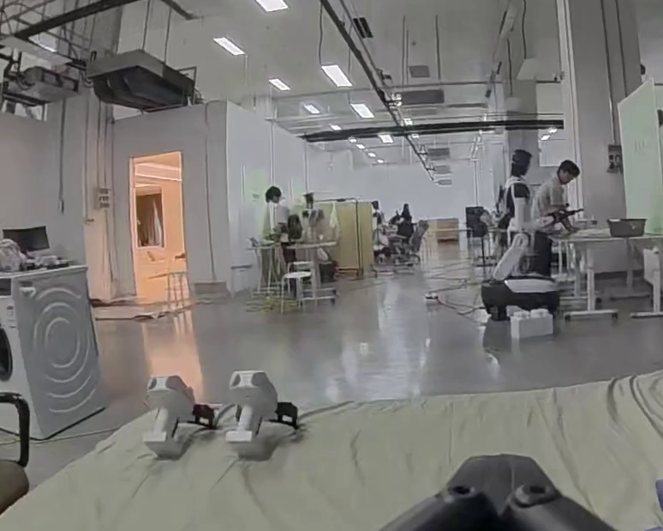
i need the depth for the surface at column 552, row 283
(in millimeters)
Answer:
3954
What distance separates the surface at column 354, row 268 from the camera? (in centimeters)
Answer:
748.8
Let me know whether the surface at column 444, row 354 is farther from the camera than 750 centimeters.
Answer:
no
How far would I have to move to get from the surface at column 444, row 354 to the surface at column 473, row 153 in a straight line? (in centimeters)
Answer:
473.8
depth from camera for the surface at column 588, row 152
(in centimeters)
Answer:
556.6
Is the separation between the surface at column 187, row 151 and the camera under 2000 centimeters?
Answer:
yes
